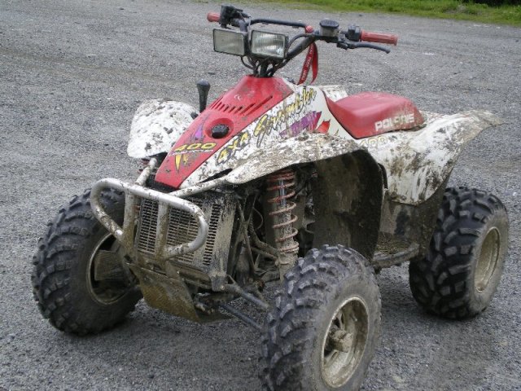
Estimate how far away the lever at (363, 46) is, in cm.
309.4
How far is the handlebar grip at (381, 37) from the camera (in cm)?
313.0
